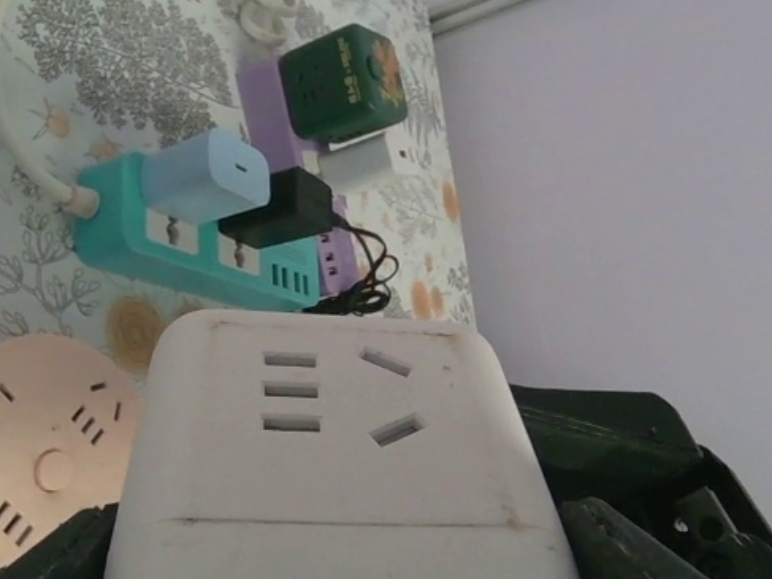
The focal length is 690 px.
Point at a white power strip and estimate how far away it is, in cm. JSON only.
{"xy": [340, 538], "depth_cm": 8.0}
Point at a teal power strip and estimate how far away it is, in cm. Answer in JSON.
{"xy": [133, 241], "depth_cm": 30.0}
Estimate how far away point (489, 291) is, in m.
0.81
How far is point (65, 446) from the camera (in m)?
0.25
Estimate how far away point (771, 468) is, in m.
0.65
